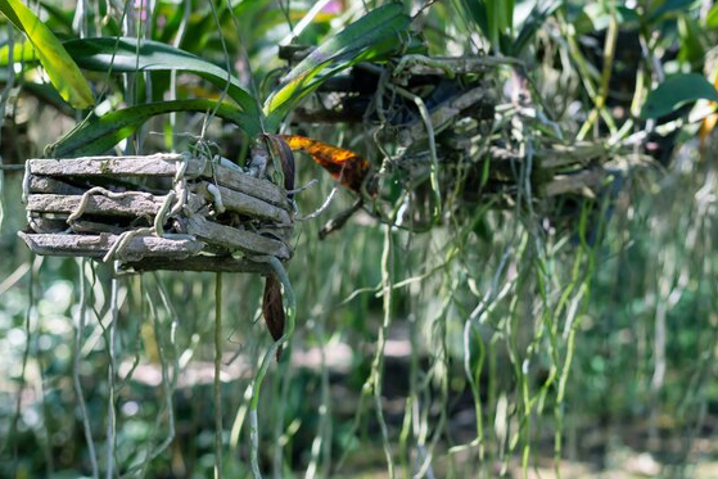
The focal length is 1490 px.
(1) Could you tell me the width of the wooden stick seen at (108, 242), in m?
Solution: 0.014 meters
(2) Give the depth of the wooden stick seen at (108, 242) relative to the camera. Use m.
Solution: 0.850 meters
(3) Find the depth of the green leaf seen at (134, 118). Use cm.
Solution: 96.0 centimeters
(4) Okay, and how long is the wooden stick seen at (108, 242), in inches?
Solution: 4.2 inches
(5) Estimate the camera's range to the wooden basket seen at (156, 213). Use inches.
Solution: 33.2 inches
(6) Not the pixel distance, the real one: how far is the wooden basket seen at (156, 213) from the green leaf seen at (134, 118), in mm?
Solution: 135 millimeters
